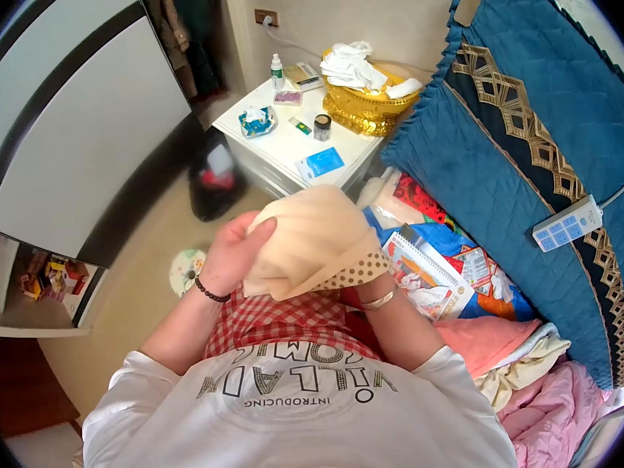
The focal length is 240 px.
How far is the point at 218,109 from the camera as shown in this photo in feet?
3.552

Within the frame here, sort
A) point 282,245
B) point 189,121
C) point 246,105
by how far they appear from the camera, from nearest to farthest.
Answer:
1. point 282,245
2. point 246,105
3. point 189,121

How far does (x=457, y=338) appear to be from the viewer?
17.25 inches

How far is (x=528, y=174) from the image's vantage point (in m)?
0.314

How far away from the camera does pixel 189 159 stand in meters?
0.946

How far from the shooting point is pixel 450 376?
232 mm

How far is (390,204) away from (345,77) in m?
0.367

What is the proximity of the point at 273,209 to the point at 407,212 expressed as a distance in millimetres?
459

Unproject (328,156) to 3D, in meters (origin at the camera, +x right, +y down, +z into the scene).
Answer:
(0.046, -0.216, 0.650)

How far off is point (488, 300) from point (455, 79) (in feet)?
2.029

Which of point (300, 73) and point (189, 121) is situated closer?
point (300, 73)

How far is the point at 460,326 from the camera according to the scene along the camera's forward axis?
1.534 ft

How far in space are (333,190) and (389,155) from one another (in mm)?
407

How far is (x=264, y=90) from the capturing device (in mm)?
707

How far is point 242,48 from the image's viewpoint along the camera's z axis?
793 millimetres

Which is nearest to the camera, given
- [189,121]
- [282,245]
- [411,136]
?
[282,245]

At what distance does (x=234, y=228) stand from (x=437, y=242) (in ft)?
1.814

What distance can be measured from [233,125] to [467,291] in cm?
86.3

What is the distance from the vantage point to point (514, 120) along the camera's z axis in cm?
26.9

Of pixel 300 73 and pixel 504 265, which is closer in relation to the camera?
pixel 504 265

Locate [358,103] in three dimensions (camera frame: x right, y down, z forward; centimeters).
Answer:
(12.9, -35.5, 57.7)

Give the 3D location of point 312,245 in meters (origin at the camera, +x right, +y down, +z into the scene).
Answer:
(0.000, 0.014, 0.293)

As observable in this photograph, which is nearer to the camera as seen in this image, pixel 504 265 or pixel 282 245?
pixel 282 245
